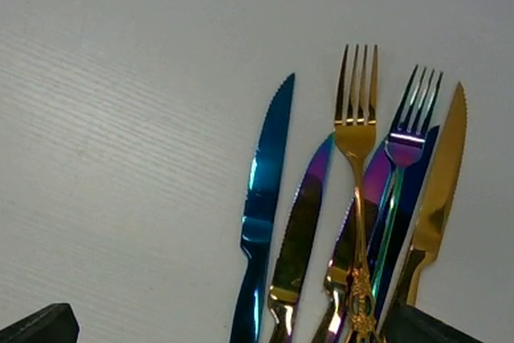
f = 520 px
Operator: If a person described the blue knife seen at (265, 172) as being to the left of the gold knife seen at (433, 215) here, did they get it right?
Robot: yes
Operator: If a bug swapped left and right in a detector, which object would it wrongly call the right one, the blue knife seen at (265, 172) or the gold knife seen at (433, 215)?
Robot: the blue knife
